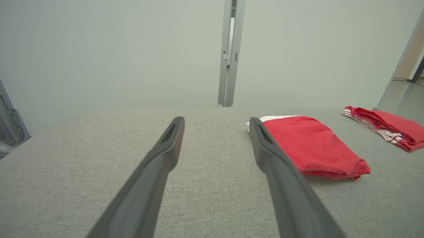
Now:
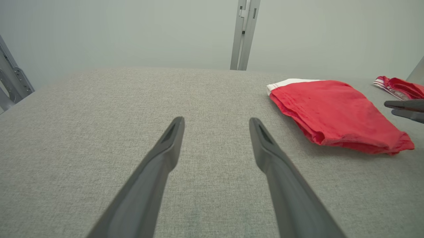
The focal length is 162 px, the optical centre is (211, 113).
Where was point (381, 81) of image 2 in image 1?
[349, 110]
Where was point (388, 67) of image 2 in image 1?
[359, 94]
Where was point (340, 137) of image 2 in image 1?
[304, 167]
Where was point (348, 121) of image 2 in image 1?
[312, 152]
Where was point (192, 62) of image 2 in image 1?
[183, 99]
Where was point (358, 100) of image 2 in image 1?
[323, 133]
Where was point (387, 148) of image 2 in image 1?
[345, 174]
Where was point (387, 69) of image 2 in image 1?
[359, 96]
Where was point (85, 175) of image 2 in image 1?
[88, 215]
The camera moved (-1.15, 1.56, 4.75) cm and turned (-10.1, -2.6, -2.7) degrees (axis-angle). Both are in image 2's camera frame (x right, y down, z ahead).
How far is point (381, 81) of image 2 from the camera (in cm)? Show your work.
Same point in image 1: (349, 110)
Lens distortion: too large to triangulate
Depth by eye ≈ 42.5 cm
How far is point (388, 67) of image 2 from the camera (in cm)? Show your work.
Same point in image 1: (359, 94)
Lens distortion: too large to triangulate
Depth by eye ≈ 79.2 cm
